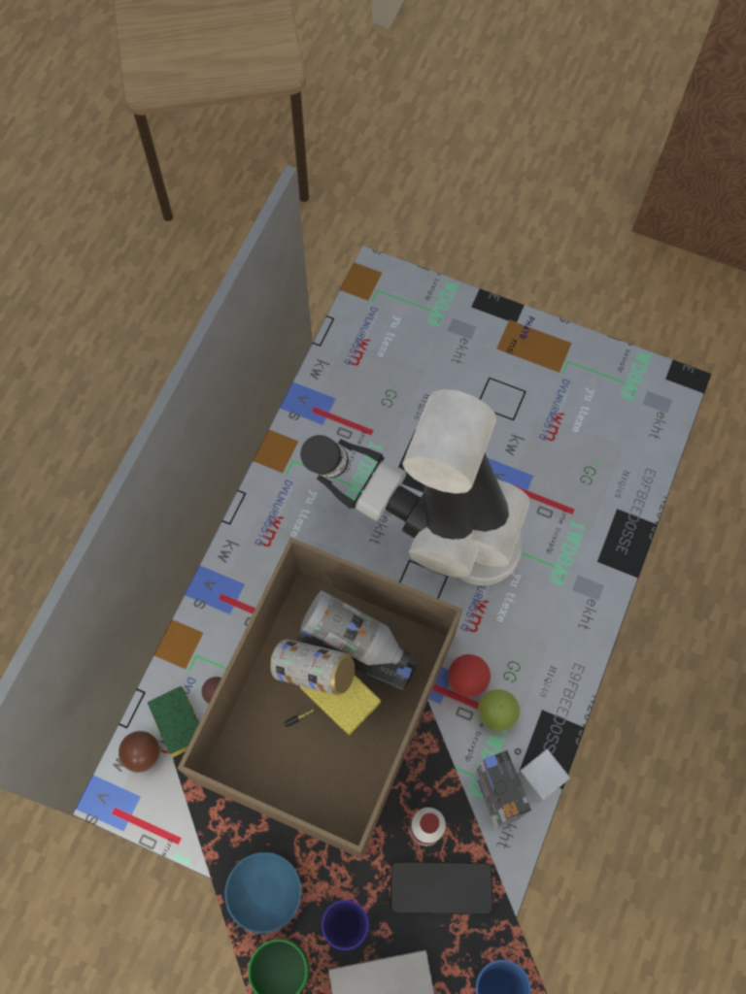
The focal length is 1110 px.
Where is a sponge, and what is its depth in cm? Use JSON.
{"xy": [174, 719], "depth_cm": 182.8}
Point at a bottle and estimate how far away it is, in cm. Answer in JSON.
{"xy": [427, 826], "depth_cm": 169.5}
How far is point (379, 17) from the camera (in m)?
3.296
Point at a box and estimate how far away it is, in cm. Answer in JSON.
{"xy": [501, 789], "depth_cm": 166.3}
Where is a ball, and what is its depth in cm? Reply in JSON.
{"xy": [139, 751], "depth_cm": 178.0}
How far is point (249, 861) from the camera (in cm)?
176.1
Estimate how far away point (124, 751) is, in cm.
178.4
